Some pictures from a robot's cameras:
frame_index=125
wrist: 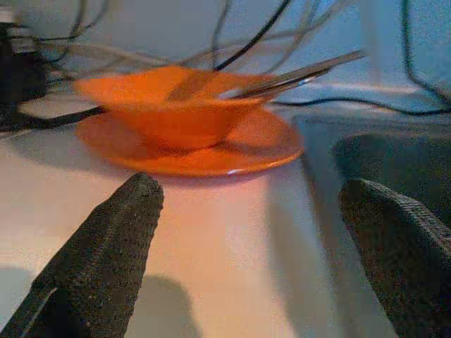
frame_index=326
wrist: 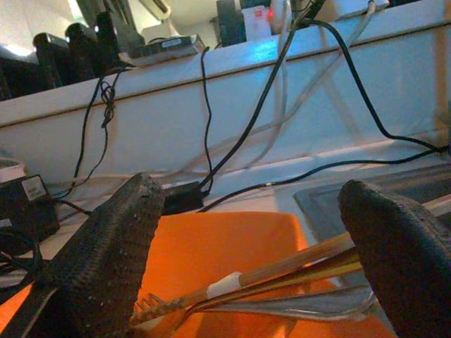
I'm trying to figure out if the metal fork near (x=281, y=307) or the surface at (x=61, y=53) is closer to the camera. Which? the metal fork near (x=281, y=307)
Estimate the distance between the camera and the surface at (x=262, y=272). 0.148 metres
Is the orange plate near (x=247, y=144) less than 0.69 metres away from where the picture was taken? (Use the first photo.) yes
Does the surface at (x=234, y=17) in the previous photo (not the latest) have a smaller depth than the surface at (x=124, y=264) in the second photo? no
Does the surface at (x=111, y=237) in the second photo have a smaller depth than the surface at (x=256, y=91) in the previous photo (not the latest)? yes
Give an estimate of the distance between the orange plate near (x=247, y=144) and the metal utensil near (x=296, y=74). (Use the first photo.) 0.085 metres
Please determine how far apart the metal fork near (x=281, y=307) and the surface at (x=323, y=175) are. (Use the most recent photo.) 0.366 metres
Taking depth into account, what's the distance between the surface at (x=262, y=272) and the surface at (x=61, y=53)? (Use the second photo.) 0.571 metres
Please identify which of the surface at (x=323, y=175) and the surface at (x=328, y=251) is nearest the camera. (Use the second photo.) the surface at (x=328, y=251)
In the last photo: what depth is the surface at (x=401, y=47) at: 0.419 metres
